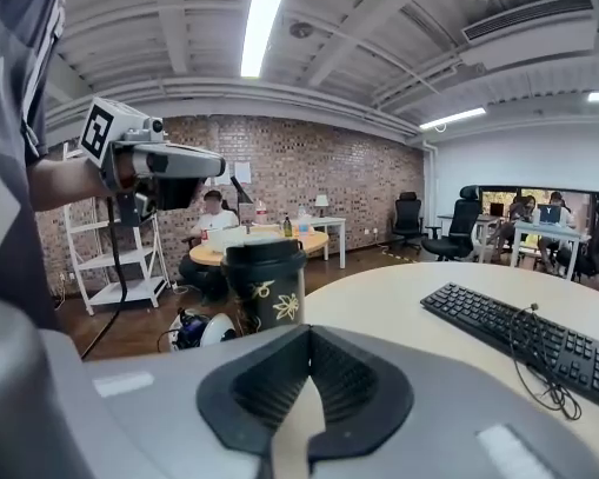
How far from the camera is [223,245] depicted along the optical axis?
94.2 centimetres

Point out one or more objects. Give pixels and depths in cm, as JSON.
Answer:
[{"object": "brick wall", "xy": [319, 177], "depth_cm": 285.6}]

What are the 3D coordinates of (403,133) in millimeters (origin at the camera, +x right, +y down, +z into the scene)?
(2267, -2373, 3227)

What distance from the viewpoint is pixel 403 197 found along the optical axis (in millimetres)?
3152

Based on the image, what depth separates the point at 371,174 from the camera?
10.660ft

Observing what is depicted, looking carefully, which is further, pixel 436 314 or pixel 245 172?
pixel 245 172

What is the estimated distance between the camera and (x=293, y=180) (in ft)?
8.890

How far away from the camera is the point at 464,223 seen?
164.7 centimetres

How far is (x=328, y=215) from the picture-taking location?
3043 millimetres

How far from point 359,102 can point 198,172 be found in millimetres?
3824

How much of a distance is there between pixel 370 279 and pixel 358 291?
8.3 cm

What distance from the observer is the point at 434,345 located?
0.226m

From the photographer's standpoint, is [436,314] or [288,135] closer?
[436,314]

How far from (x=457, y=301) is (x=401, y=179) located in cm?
414.1

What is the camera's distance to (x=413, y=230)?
2.891 meters

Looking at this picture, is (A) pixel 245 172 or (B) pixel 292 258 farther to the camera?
(A) pixel 245 172

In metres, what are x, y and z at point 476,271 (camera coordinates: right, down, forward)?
(0.593, 0.109, 0.435)

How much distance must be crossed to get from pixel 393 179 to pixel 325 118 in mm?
1983
